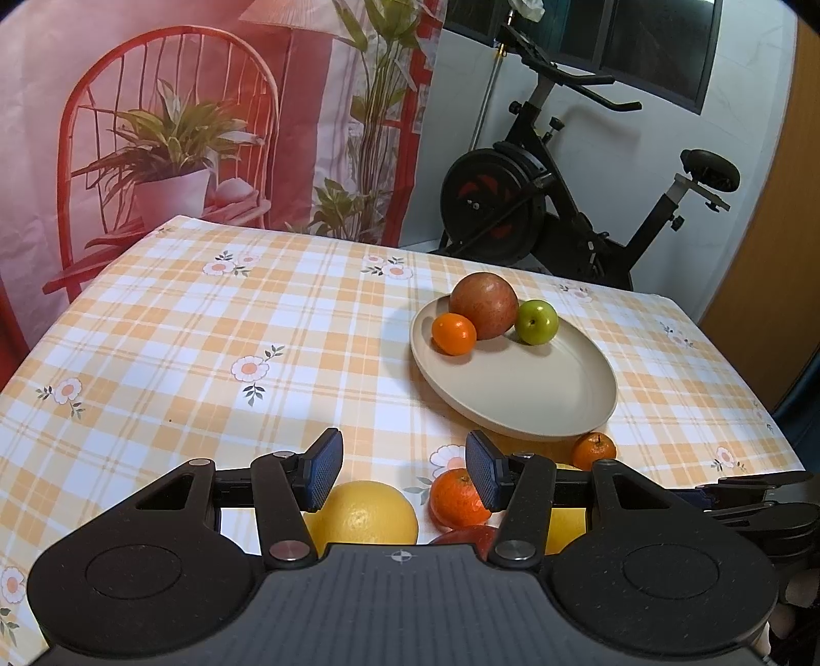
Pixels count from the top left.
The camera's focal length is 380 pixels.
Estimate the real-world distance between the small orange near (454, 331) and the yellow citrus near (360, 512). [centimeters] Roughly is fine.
20 cm

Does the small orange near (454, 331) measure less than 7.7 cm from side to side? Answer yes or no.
yes

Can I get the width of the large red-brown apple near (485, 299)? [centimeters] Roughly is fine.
6 cm

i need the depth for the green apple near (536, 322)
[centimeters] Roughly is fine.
35 cm

